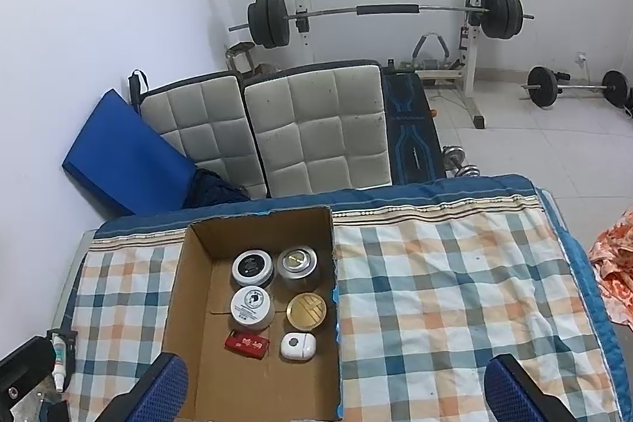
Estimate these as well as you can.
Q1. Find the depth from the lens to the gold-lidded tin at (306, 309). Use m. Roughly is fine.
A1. 0.57 meters

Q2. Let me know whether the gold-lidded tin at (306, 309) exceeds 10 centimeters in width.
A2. No

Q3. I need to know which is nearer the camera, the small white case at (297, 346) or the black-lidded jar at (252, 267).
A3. The small white case

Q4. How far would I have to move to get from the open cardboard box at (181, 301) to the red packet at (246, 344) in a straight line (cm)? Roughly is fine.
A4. 13 centimeters

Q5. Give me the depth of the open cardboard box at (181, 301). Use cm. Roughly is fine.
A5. 54 centimeters

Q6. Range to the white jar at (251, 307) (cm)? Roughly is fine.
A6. 57 centimeters

